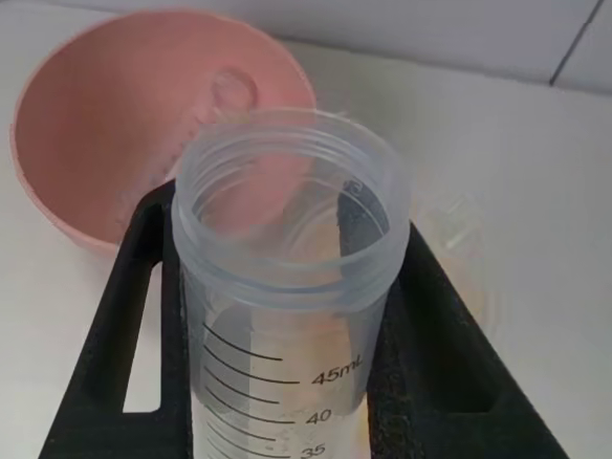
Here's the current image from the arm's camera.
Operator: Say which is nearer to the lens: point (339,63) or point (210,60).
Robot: Point (210,60)
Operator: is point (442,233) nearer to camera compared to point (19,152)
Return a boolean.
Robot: False
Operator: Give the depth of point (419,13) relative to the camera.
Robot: 42.2 centimetres
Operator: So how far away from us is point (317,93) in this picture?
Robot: 43.7 centimetres
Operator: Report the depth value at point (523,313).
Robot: 37.6 centimetres
